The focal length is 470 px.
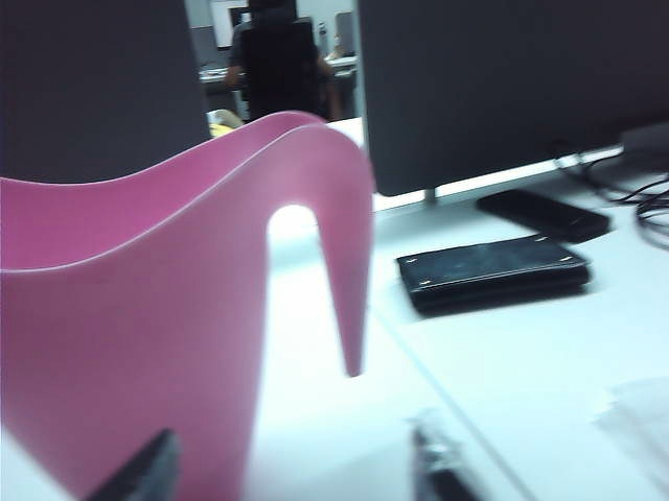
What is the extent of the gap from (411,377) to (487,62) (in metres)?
0.476

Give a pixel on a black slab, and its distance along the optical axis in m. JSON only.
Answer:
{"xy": [544, 214], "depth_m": 0.596}

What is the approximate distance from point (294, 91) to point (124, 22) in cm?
286.1

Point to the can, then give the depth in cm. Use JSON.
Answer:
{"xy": [127, 314], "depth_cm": 18.3}

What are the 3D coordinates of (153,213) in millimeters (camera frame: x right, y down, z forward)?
(-109, -21, 276)

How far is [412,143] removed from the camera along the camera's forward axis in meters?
0.667

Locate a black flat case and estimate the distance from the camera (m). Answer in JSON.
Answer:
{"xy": [491, 271], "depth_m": 0.452}

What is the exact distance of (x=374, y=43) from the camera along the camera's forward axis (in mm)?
601

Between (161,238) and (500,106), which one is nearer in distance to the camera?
(161,238)

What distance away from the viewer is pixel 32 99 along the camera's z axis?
48.1 centimetres

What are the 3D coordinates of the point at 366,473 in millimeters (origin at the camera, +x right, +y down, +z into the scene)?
(16, 139, 295)

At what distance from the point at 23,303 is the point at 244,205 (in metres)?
0.086

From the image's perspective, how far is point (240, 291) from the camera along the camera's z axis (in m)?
0.215

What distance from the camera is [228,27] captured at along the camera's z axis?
11.649 feet

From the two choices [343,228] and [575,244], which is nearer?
[343,228]

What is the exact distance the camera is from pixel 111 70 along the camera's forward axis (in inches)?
19.87

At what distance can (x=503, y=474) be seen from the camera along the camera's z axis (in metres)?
0.284

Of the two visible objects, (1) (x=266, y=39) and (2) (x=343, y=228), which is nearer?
(2) (x=343, y=228)

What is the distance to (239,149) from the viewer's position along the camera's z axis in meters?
0.271
